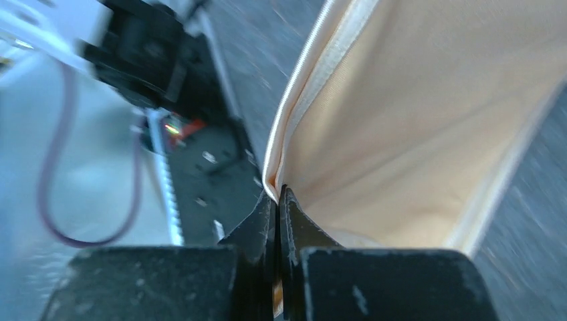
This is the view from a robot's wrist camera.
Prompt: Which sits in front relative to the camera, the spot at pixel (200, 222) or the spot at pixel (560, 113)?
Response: The spot at pixel (560, 113)

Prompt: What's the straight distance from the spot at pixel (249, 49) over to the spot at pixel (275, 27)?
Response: 42 millimetres

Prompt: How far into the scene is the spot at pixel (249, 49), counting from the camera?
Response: 372 millimetres

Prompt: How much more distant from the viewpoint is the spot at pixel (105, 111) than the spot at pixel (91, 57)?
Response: 209 millimetres

